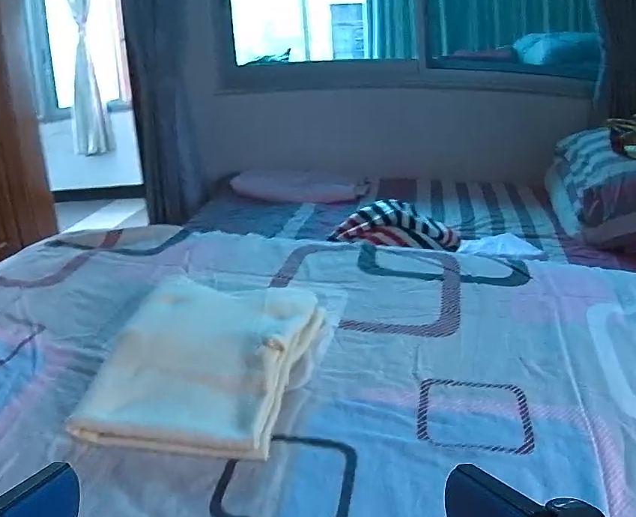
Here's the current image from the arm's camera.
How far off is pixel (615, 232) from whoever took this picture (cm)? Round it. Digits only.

152

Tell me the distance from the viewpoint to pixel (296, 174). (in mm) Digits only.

2247

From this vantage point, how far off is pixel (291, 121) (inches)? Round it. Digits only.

91

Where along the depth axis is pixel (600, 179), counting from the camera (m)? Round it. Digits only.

1.60

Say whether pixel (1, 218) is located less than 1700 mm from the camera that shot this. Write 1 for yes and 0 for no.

0

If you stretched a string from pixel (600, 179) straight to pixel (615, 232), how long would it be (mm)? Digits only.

184

